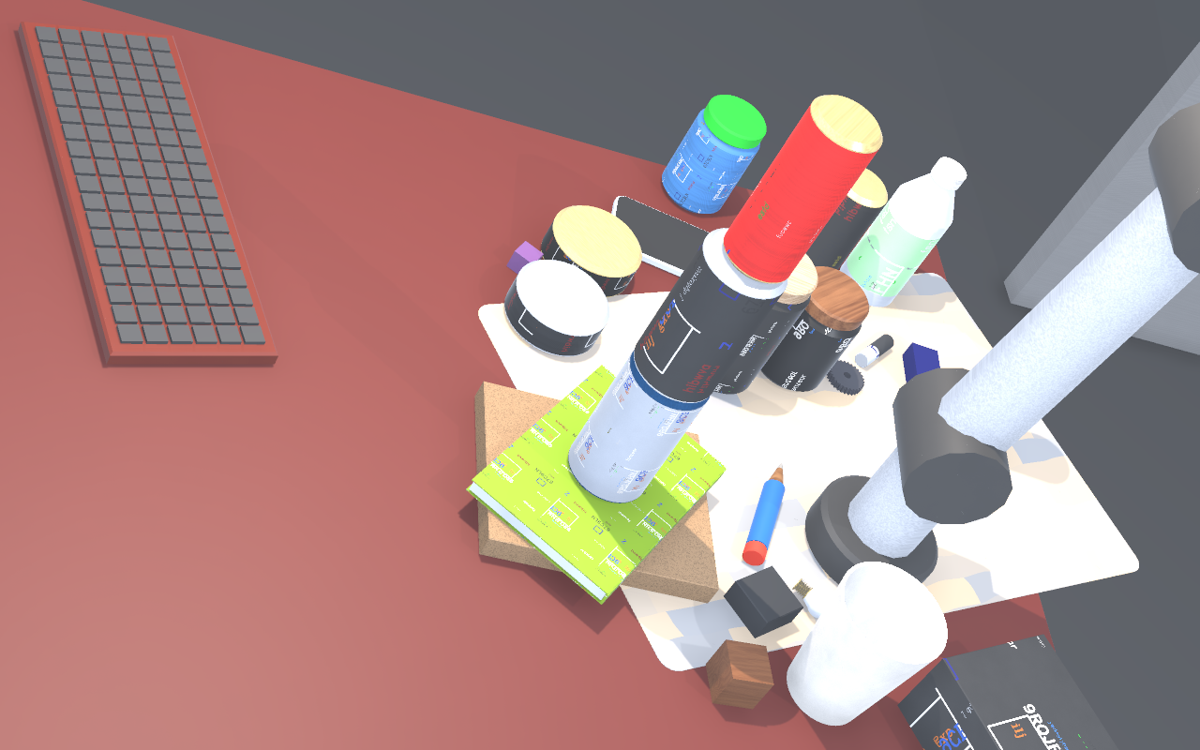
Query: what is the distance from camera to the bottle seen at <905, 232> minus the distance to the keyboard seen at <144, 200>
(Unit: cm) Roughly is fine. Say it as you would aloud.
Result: Twenty-eight centimetres.
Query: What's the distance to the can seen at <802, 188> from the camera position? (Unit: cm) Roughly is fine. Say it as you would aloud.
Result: One hundred twenty-six centimetres.
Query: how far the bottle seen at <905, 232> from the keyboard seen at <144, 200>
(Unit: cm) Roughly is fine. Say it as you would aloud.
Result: Sixty-nine centimetres.
